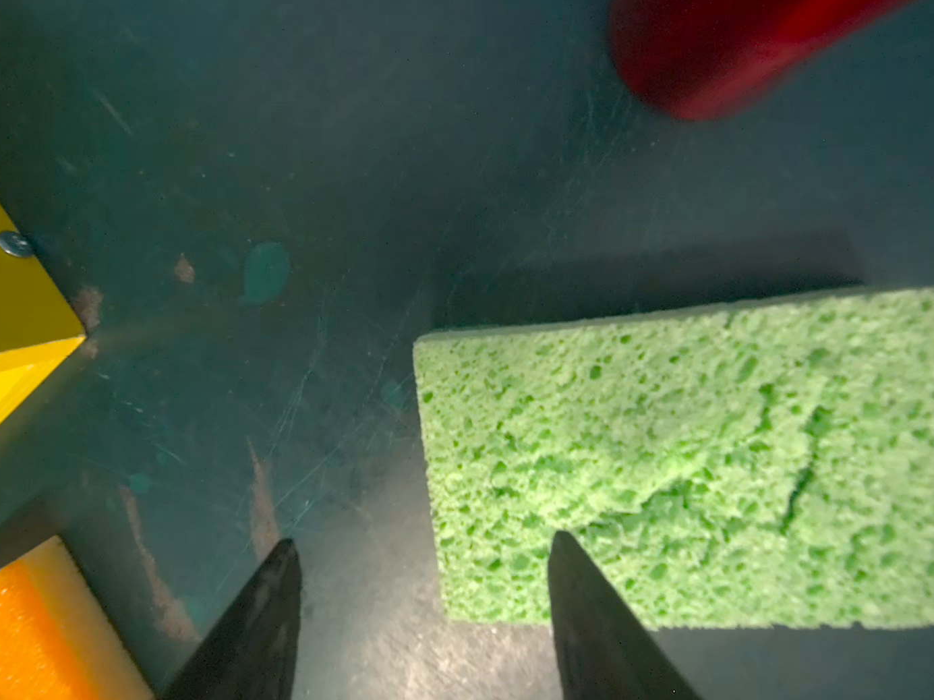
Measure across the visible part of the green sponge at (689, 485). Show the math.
Physical span ~ 7.1 cm
Endpoints: (681, 312), (697, 626)
Span in the image = sqrt((697 - 681)**2 + (626 - 312)**2) = 314 px
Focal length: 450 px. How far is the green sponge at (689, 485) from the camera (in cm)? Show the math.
Distance from the camera = focal length * physical span / span in the image = 450 * 7.1 / 314 = 10.2 cm
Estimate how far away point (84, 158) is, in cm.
15.2
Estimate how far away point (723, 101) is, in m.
0.108
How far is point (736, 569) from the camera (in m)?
0.107
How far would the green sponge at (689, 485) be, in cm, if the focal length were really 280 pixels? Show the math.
Distance from the camera = focal length * physical span / span in the image = 280 * 7.1 / 314 = 6.3 cm
